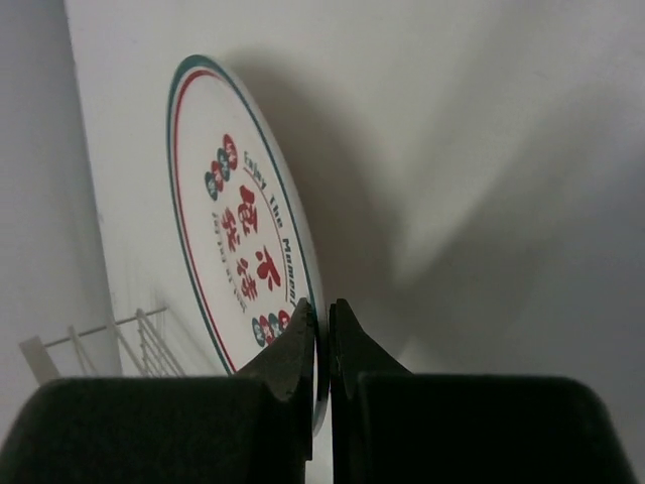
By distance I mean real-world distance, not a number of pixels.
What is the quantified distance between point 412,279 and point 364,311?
0.03m

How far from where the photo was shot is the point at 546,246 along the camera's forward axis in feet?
0.35

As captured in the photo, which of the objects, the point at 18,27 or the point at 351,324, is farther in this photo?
the point at 18,27

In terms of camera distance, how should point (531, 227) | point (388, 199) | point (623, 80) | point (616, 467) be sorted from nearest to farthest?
point (616, 467) < point (623, 80) < point (531, 227) < point (388, 199)

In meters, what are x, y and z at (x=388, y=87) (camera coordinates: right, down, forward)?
(0.019, -0.050, 0.126)

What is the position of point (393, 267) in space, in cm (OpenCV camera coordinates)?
(2.5, 0.9, 15.2)

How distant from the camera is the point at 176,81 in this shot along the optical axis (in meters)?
0.19

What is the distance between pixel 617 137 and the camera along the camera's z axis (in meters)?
0.09

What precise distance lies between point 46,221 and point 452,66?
0.54m

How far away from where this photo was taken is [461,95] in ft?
0.36

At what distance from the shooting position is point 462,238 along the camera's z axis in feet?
0.41

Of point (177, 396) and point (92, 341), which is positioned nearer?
point (177, 396)

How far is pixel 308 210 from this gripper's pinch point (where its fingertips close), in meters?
0.05

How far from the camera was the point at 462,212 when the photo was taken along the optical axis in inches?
4.83

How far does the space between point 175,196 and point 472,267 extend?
0.612ft

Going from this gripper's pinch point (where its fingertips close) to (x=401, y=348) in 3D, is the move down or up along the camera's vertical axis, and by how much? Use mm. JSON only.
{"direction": "down", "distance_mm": 20}

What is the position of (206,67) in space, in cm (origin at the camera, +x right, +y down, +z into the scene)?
(-5.1, -7.4, 16.4)

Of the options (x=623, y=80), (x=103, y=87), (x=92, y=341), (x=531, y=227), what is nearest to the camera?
(x=623, y=80)

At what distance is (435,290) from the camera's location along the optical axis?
0.14m

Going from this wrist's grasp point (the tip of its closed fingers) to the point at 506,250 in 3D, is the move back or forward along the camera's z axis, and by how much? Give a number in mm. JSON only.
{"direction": "back", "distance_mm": 32}

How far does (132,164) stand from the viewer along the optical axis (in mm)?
312

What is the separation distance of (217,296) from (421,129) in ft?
0.56

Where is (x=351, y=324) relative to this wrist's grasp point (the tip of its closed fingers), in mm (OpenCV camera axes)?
(9, 0, -35)

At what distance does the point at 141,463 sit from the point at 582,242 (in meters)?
0.11

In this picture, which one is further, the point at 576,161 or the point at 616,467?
the point at 576,161

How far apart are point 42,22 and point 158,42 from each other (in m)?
0.22

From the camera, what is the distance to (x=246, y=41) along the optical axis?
0.17 metres
